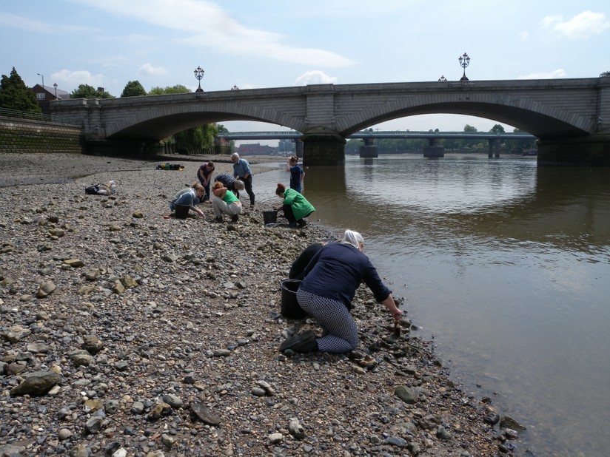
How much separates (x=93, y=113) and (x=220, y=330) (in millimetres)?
46893

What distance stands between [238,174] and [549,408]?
11183 millimetres

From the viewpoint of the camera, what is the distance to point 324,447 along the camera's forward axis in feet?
11.1

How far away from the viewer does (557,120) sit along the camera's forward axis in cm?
4142

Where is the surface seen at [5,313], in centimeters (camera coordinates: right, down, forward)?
(-285, 81, 468)

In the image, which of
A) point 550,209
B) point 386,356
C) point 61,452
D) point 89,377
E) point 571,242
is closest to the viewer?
point 61,452

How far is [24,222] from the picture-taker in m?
8.44

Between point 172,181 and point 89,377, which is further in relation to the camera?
point 172,181

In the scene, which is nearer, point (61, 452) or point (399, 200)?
point (61, 452)

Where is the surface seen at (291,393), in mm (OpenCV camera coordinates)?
(-113, 1357, 4051)

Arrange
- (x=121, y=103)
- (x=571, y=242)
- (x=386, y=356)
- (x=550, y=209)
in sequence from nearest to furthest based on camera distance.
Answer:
(x=386, y=356)
(x=571, y=242)
(x=550, y=209)
(x=121, y=103)

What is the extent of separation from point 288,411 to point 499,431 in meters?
1.69

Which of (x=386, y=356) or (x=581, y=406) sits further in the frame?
(x=386, y=356)

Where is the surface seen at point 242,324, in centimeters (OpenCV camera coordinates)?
(-68, 105, 537)

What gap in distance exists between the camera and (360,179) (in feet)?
110

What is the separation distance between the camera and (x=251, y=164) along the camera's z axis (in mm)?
62839

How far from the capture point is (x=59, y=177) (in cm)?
1973

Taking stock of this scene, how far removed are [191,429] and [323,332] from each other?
2.16m

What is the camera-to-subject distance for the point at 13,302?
498 cm

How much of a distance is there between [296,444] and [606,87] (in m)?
44.7

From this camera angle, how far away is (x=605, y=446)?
3.75m

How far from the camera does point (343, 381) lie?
4379 millimetres

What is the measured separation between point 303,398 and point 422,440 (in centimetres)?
96
